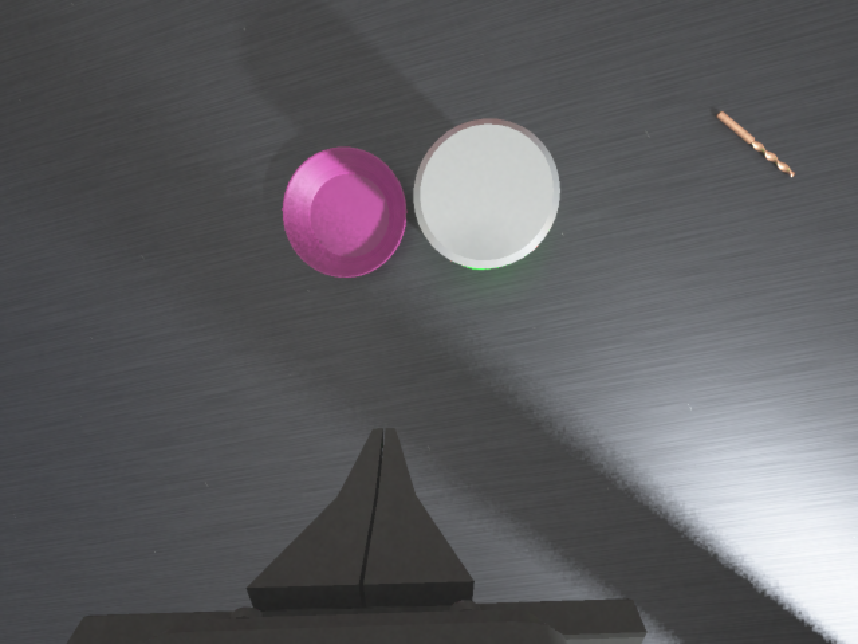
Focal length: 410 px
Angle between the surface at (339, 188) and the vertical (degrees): 90°
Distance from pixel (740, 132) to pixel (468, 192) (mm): 221 millimeters
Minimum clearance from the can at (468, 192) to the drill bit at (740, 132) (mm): 138 millimeters
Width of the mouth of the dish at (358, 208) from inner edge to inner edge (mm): 93 millimeters
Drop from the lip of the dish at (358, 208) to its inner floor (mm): 14 millimeters
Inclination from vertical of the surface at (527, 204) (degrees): 90°
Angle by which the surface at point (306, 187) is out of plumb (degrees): 47°
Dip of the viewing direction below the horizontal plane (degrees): 81°
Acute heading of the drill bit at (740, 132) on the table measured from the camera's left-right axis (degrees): 39°
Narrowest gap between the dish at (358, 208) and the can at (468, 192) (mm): 18 millimeters
